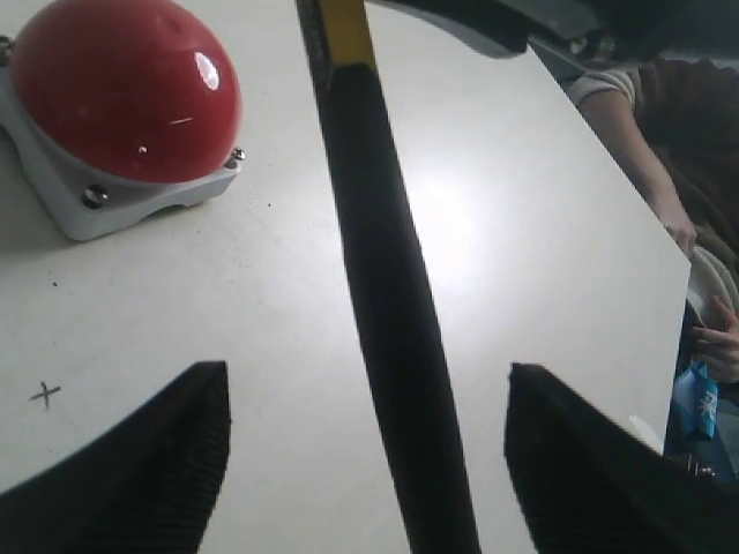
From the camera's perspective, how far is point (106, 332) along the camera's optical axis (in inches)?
8.94

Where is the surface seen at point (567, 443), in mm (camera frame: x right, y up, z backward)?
(31, -30, -90)

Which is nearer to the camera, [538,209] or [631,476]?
[631,476]

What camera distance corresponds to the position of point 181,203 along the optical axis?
0.873 feet

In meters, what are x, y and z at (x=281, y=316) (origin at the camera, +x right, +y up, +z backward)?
(-0.043, -0.033, -0.286)

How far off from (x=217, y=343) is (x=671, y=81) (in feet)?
3.340

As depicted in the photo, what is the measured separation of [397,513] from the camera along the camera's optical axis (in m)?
0.277

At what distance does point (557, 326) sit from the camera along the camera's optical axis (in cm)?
46.1

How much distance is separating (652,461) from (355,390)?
222 millimetres

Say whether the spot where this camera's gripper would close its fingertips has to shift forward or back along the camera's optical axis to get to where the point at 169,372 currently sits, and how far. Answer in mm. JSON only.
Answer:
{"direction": "forward", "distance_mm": 116}

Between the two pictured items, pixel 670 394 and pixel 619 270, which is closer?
pixel 670 394

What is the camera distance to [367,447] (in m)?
0.283

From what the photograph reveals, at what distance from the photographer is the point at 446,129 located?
0.494m

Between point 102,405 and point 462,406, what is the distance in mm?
205

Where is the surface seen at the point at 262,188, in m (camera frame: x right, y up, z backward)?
(-0.059, 0.035, -0.319)

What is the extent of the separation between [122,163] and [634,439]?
0.647 feet

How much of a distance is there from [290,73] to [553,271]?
11.07 inches

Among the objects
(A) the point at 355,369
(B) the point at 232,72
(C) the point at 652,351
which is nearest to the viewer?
(B) the point at 232,72

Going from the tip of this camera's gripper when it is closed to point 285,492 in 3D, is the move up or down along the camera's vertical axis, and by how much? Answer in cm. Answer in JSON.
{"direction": "down", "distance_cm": 7.2}

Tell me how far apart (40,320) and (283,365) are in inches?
4.13

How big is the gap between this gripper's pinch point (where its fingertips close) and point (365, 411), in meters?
0.180

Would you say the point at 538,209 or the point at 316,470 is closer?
the point at 316,470

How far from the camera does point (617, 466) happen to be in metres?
0.079

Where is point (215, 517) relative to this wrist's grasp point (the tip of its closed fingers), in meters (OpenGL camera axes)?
(-0.060, -0.071, -0.102)

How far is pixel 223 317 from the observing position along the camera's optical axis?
0.264m

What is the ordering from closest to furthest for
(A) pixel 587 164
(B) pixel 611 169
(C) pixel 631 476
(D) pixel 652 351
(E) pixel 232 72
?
(C) pixel 631 476 < (E) pixel 232 72 < (D) pixel 652 351 < (A) pixel 587 164 < (B) pixel 611 169

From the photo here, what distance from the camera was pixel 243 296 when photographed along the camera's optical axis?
10.90 inches
